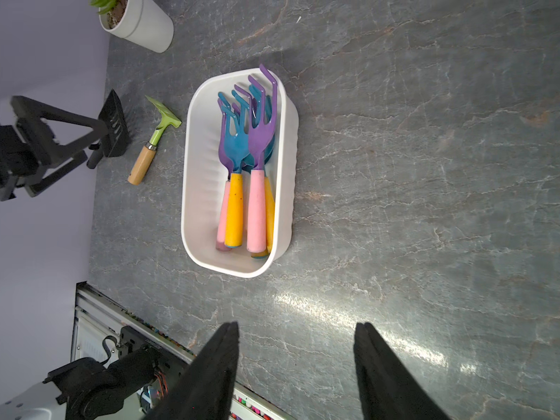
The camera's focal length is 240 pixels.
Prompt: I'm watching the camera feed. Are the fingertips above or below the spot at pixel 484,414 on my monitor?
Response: above

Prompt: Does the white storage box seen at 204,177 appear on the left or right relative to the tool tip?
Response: left

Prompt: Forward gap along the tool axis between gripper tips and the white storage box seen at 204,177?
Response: 28.4 cm

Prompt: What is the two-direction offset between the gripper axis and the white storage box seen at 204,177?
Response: 14.1 cm left, 4.1 cm down

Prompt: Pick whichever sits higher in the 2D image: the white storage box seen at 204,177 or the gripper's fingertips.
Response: the white storage box seen at 204,177

